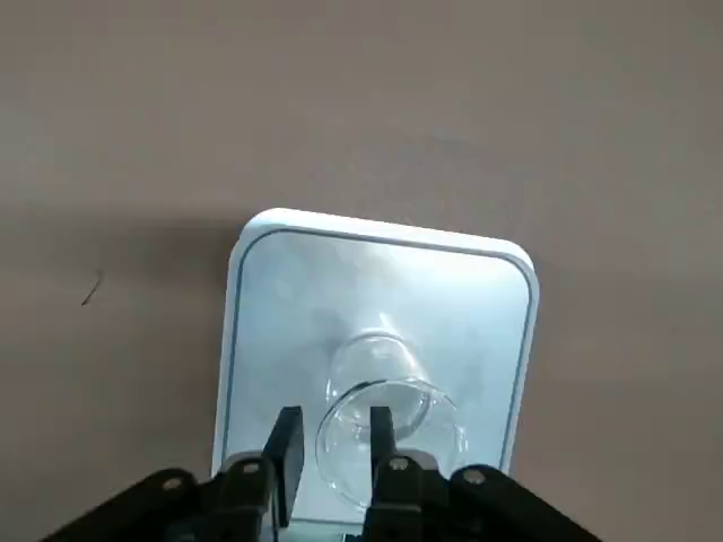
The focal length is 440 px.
Up or down, and how much, to bring the fingers in line with the measuring cup at (348, 443) in the wrist camera picture in meters?
down 0.027 m

Determine the axial distance between the fingertips and the measuring cup at (348, 443). I need it in meters.
~0.039 m

